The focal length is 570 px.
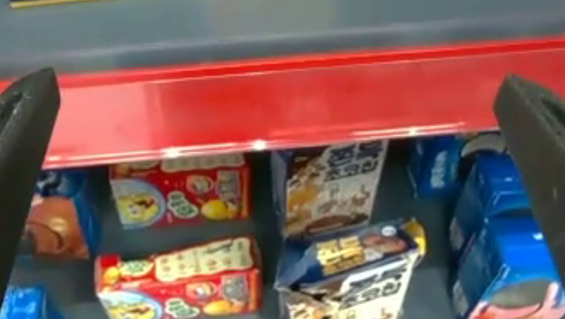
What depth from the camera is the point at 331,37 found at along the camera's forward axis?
246mm

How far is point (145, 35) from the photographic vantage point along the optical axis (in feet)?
0.782

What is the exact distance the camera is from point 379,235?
0.482m

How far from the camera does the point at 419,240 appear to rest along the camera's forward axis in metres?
0.477

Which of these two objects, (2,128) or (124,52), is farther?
(124,52)

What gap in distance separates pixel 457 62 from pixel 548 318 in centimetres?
42.5

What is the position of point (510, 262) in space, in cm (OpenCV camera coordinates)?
(19.5, 8.8, 50.8)

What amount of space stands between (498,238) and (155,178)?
0.329 m

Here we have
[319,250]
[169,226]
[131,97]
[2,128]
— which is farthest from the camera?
[169,226]

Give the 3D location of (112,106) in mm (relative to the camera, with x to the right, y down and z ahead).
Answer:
(-72, -23, 231)

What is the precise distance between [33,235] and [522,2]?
505mm

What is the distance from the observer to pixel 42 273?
22.70 inches

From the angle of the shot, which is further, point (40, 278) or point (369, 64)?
point (40, 278)

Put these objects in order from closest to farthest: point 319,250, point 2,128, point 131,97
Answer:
1. point 2,128
2. point 131,97
3. point 319,250

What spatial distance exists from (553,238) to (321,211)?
50.3 centimetres

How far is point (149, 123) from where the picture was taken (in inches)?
9.37

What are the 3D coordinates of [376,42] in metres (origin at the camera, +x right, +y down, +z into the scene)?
(0.041, -0.052, 0.249)

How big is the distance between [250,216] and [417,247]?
225mm

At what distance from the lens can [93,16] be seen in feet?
0.807

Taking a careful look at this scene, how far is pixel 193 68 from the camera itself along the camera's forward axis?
232 mm

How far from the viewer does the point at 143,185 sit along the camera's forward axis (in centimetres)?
57.7

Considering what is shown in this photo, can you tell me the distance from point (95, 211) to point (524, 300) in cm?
43.8
